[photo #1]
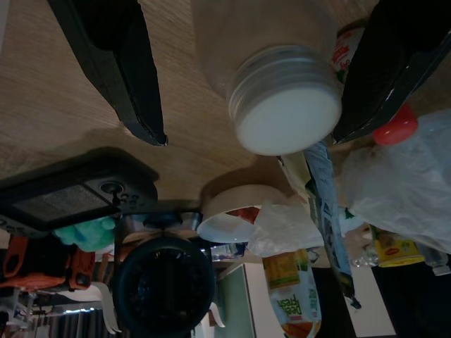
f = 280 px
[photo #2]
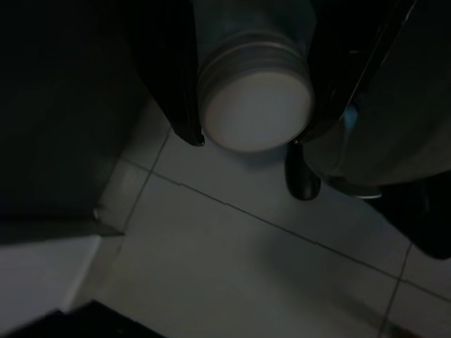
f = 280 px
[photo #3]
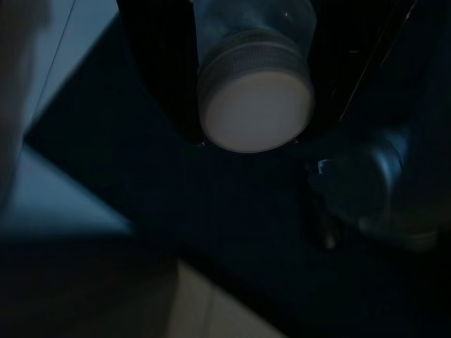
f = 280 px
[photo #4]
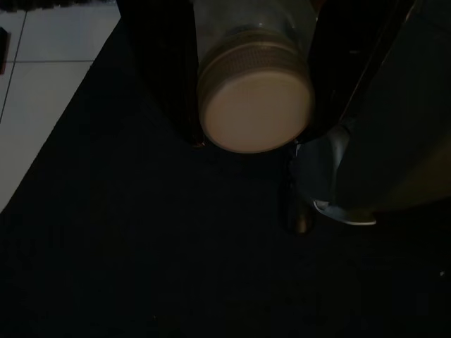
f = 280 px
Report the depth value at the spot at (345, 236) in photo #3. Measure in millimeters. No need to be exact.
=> 528 millimeters
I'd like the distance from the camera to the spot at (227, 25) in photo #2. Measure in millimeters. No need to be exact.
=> 76 millimeters
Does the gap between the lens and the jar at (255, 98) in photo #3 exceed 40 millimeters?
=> yes
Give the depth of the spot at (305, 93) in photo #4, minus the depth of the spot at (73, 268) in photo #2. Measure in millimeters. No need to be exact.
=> -402 millimeters
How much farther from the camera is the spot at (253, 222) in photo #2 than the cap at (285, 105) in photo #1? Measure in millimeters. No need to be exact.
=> 520 millimeters
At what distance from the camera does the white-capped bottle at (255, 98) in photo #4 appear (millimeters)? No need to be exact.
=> 75 millimeters
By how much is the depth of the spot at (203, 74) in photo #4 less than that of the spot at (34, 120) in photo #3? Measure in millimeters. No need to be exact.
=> 662 millimeters
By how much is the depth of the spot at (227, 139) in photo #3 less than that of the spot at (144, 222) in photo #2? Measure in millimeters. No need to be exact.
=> 530 millimeters
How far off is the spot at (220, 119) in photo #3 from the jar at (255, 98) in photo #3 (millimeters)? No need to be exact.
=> 12 millimeters
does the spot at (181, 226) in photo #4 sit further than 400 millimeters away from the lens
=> yes
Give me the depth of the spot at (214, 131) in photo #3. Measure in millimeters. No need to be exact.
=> 83 millimeters
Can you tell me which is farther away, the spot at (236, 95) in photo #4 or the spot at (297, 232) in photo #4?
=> the spot at (297, 232) in photo #4
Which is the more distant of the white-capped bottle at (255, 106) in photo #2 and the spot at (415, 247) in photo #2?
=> the spot at (415, 247) in photo #2
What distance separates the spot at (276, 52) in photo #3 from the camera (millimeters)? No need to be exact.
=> 68 millimeters
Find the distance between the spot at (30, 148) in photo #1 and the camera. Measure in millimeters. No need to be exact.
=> 276 millimeters
